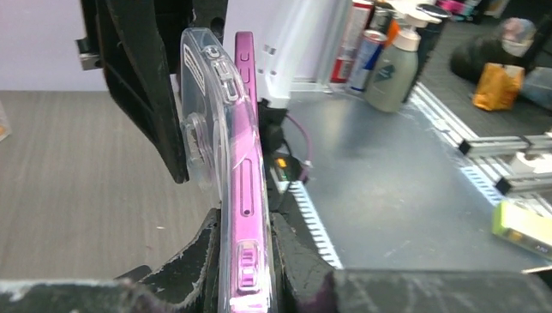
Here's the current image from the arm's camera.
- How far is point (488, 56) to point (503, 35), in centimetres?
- Roughly 18cm.
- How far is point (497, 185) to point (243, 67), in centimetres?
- Roughly 72cm.
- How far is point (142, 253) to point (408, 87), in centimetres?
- Roughly 65cm.
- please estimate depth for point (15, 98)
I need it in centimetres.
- Roughly 65cm.
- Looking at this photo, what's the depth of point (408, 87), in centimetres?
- Roughly 83cm.
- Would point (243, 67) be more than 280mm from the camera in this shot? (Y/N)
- N.
